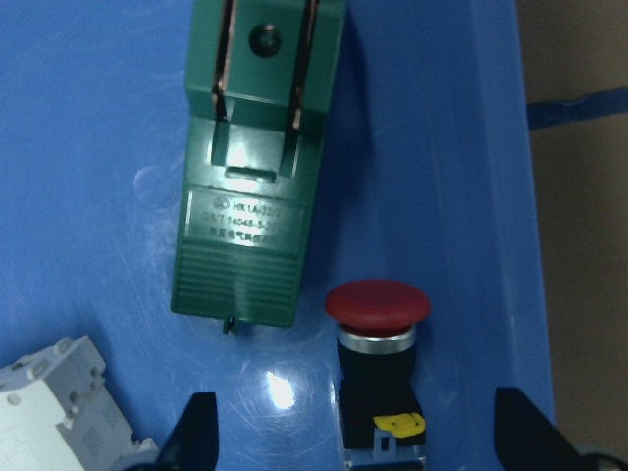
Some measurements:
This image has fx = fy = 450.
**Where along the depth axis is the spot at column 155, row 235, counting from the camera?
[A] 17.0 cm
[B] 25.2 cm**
[A]

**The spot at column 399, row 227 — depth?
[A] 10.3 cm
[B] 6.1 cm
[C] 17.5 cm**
[C]

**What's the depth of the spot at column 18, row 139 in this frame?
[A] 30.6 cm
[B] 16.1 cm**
[B]

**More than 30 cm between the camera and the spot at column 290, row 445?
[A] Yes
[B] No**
[B]

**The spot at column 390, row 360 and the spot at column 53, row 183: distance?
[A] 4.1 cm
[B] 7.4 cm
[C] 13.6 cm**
[C]

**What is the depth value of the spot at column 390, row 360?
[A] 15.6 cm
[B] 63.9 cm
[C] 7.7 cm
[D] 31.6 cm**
[A]

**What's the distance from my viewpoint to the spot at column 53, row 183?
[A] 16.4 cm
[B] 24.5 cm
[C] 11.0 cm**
[A]

